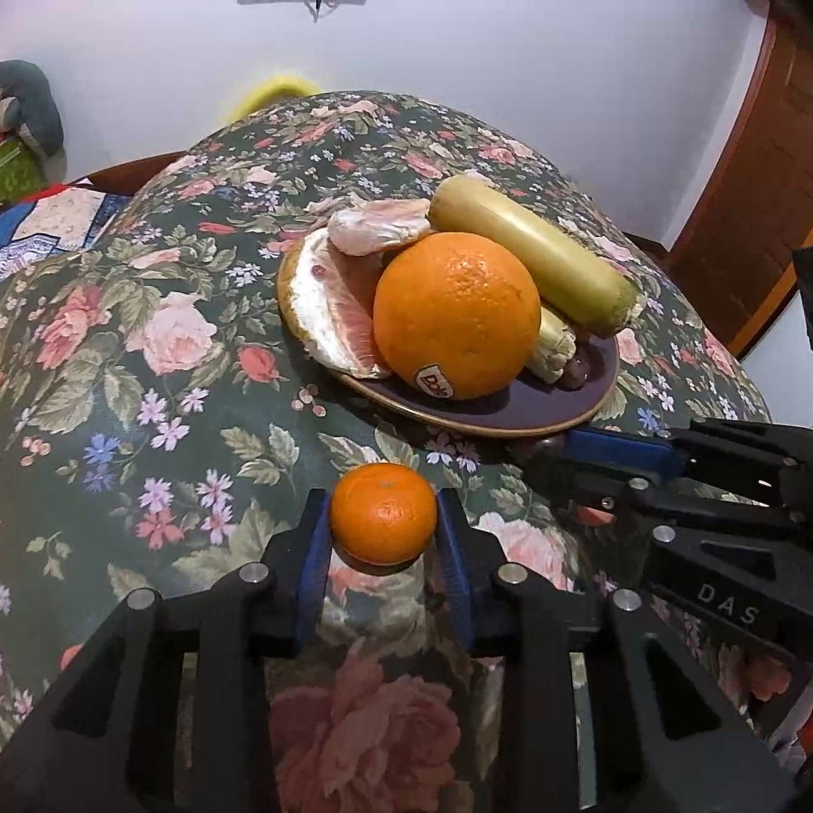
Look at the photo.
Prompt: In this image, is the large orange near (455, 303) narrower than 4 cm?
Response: No.

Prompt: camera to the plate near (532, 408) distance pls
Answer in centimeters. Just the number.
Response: 16.6

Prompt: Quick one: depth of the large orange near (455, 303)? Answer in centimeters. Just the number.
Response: 12.3

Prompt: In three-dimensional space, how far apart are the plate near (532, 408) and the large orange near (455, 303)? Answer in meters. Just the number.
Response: 0.070

